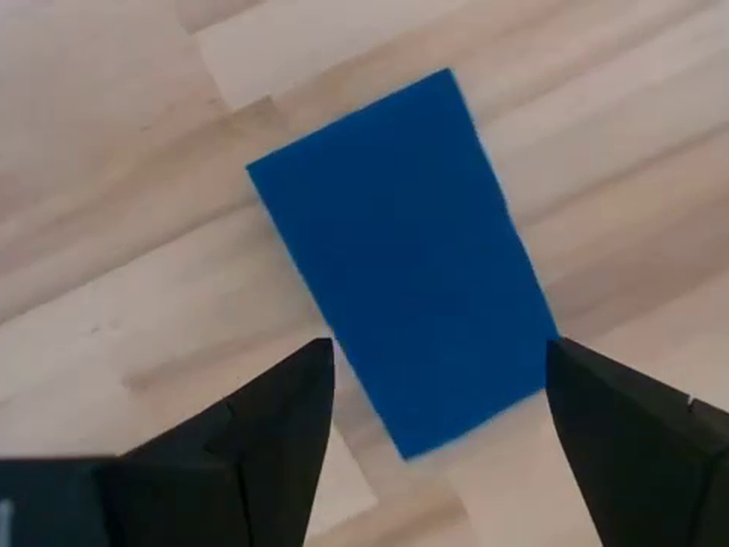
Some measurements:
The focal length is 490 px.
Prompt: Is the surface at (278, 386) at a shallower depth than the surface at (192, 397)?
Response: Yes.

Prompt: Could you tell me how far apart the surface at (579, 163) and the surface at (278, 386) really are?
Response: distance from the surface at (579, 163) to the surface at (278, 386) is roughly 125 mm

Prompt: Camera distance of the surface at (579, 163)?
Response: The distance from the camera to the surface at (579, 163) is 155 mm.

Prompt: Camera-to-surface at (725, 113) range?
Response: The image puts the surface at (725, 113) at a depth of 156 mm.

